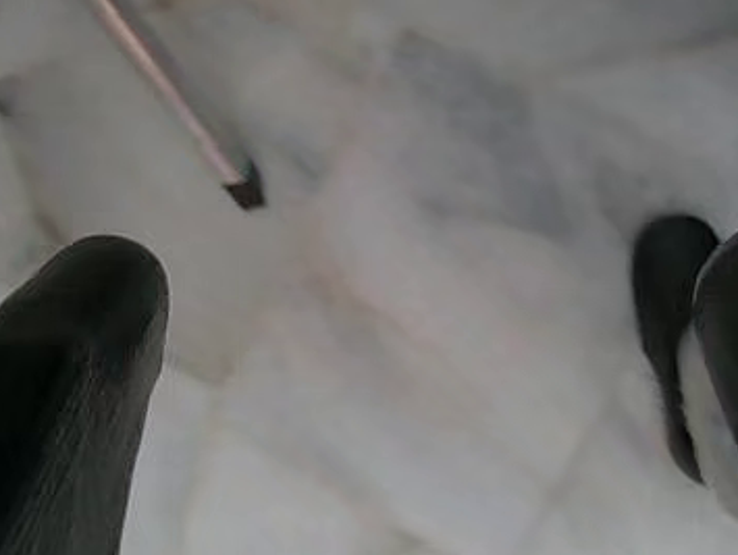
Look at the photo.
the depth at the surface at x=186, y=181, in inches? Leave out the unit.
26.4
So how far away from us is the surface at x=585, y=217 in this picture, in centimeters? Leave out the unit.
60.4
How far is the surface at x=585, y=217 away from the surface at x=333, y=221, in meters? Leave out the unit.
0.190
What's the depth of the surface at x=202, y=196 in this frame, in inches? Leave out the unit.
26.3
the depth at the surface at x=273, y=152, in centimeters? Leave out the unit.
65.0
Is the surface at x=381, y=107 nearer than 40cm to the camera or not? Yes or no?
no
